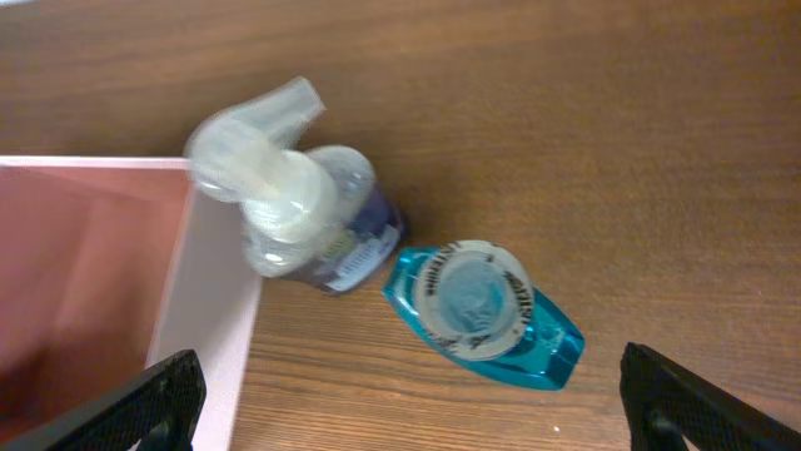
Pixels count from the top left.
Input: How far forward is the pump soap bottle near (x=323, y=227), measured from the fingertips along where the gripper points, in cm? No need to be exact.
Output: 11
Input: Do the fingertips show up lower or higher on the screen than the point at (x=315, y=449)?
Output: higher
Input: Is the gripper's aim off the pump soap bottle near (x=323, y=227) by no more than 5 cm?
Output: yes
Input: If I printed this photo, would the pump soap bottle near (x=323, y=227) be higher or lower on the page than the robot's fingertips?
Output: higher
